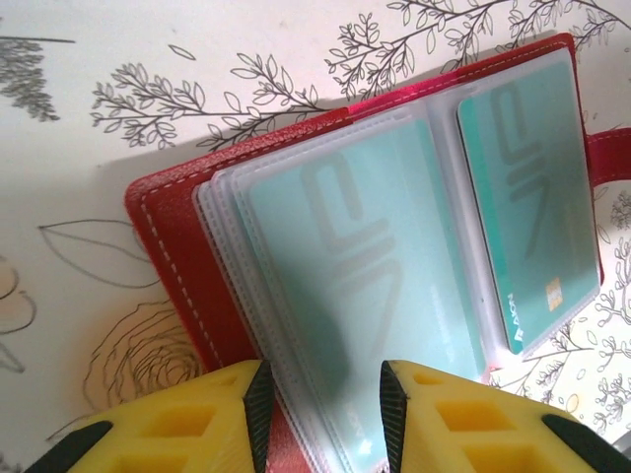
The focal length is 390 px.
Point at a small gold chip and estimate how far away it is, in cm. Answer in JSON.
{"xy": [553, 292], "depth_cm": 13.6}
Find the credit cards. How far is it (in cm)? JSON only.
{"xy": [365, 265], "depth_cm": 10.2}
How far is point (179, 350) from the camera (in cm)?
9.3
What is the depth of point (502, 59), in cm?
12.5
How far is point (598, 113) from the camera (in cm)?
15.8
